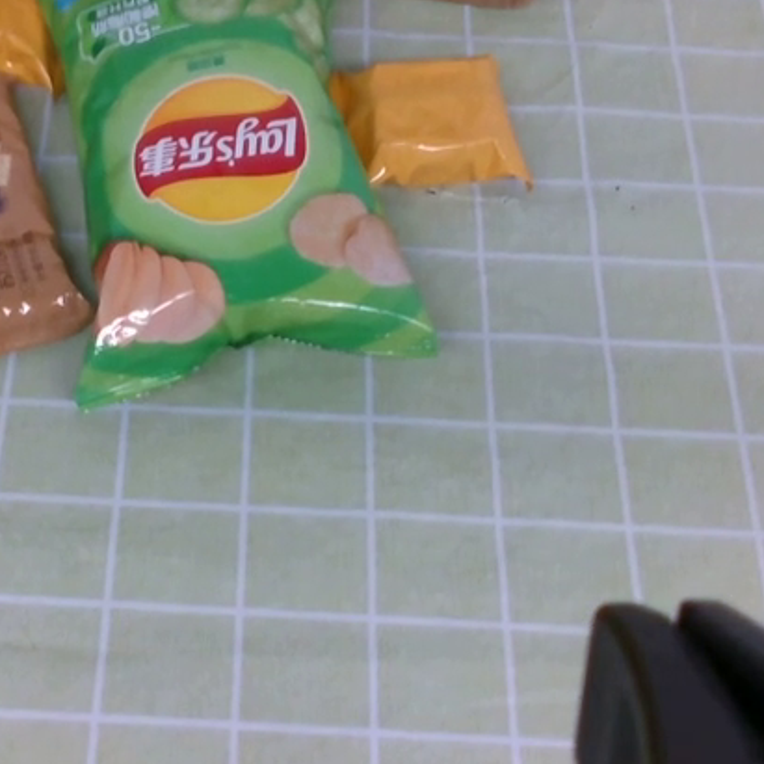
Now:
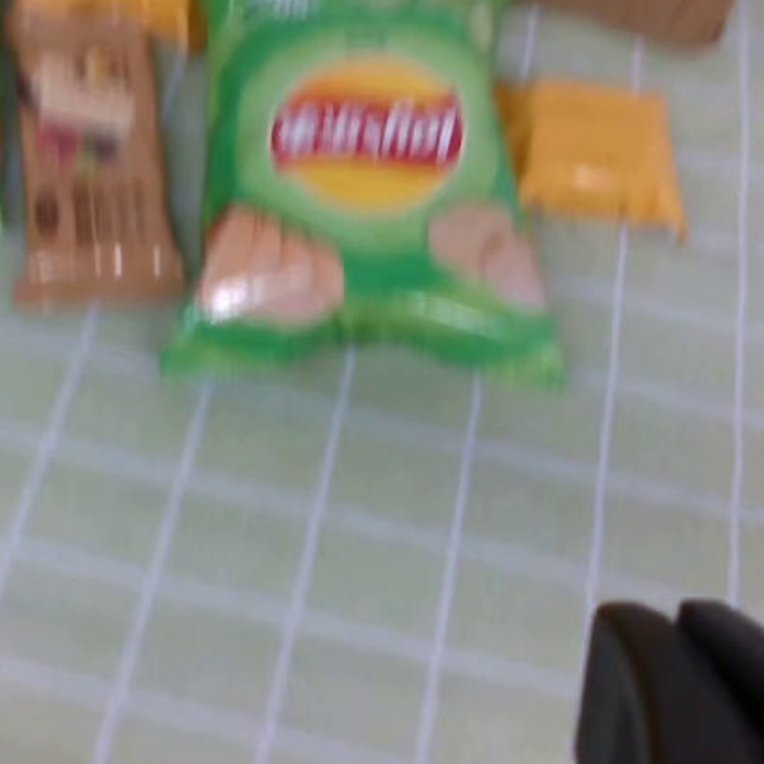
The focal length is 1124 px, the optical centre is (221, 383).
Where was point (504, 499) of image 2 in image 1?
[408, 460]
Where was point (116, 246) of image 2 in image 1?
[20, 295]
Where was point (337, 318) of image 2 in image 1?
[224, 326]
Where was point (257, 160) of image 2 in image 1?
[127, 192]
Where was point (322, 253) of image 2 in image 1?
[199, 269]
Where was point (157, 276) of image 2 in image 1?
[62, 316]
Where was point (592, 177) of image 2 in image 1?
[435, 148]
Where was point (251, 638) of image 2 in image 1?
[204, 632]
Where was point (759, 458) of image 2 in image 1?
[627, 377]
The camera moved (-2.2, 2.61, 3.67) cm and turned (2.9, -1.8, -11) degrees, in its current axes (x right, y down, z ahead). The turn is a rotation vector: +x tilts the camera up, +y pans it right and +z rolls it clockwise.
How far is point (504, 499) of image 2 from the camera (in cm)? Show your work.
Same point in image 1: (408, 460)
Lens distortion: small
Without the rotation = (408, 460) rotated by (-2.9, 1.8, 11) degrees = (422, 556)
Shift in x = 422 - 504 = -82 px
Pixels from centre = 422 - 221 = 201 px
Depth = (focal length * move right - pixels from centre * move ahead) / shift = (1124 * (-2.2) - 201 * 3.67) / (-82) = (-2472.8 - 737.67) / (-82) = -3210.47 / (-82) = 39.2 cm
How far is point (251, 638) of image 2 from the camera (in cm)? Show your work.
Same point in image 1: (204, 632)
Lens distortion: small
Without the rotation = (204, 632) rotated by (-2.9, 1.8, 11) degrees = (186, 687)
Shift in x = 186 - 251 = -65 px
Pixels from centre = 186 - 221 = -35 px
Depth = (focal length * move right - pixels from centre * move ahead) / shift = (1124 * (-2.2) - (-35) * 3.67) / (-65) = (-2472.8 - (-128.45)) / (-65) = -2344.35 / (-65) = 36.1 cm
